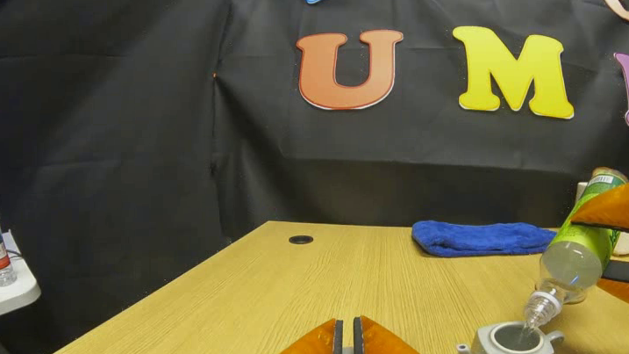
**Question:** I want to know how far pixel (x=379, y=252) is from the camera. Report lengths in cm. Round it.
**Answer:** around 51 centimetres

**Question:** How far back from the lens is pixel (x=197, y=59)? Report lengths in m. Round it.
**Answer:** around 0.78 metres

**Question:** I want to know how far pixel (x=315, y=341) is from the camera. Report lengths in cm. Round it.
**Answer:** around 11 centimetres

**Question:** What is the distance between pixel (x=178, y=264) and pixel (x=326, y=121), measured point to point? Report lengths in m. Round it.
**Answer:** around 0.63 metres

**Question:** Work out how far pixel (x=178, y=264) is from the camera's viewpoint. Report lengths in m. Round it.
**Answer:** around 0.72 metres

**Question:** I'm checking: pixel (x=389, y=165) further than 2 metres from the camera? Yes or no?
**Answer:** no

